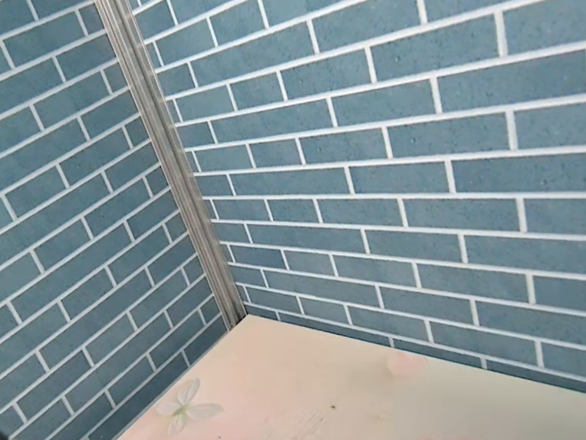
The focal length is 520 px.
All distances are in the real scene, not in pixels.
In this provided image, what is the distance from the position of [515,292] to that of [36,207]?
0.604 metres

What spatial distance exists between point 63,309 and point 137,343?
0.150 metres

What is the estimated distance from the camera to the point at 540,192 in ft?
1.796

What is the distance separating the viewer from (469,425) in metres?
0.602

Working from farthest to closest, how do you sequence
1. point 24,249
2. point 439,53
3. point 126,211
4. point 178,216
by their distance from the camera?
point 178,216 > point 126,211 > point 24,249 > point 439,53

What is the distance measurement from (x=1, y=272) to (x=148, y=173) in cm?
28.2

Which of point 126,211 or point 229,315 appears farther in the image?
point 229,315

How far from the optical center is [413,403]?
0.649 meters

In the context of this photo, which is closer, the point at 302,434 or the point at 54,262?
the point at 302,434

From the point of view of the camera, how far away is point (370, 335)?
0.783m

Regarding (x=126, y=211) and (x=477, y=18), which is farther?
(x=126, y=211)

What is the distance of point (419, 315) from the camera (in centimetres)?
71.0

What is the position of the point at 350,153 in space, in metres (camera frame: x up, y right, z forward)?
(0.070, 0.061, 0.655)

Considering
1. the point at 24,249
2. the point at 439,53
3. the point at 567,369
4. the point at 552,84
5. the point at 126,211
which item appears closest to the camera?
the point at 552,84

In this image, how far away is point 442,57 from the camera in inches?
21.31

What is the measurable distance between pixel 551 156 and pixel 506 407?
259mm

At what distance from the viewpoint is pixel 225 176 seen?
32.02 inches

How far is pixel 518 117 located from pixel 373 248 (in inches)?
9.16

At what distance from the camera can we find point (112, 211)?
0.778 meters

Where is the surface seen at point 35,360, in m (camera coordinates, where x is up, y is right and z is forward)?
(-0.192, -0.374, 0.682)

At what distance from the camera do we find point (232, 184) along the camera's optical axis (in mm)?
815

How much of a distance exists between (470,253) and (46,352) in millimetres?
571

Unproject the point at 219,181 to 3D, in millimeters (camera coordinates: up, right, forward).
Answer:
(53, -121, 829)
